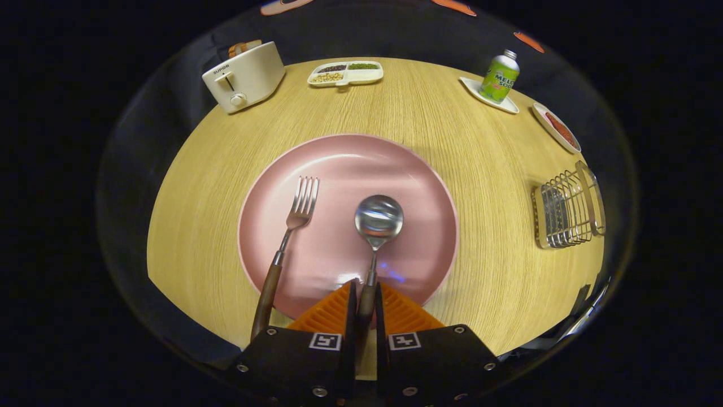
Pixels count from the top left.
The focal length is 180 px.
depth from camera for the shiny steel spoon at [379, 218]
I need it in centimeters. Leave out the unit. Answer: 16.3
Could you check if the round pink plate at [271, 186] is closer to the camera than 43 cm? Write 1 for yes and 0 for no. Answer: 1
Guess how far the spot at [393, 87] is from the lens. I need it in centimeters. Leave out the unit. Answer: 27.6
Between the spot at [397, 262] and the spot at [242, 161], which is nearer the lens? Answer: spot at [397, 262]
